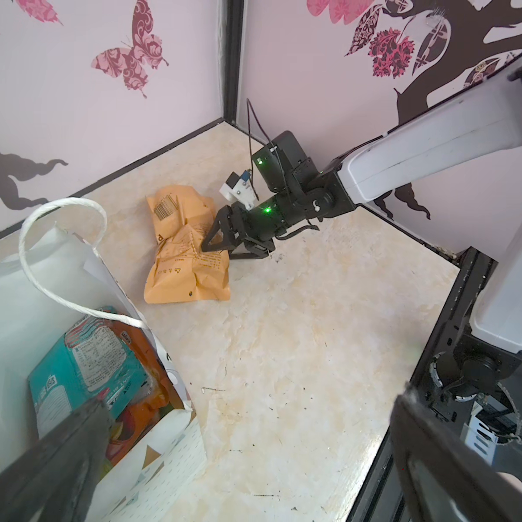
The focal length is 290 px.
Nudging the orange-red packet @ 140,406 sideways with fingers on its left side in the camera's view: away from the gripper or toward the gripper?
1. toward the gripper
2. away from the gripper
1

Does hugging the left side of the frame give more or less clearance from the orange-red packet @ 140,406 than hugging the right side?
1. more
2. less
2

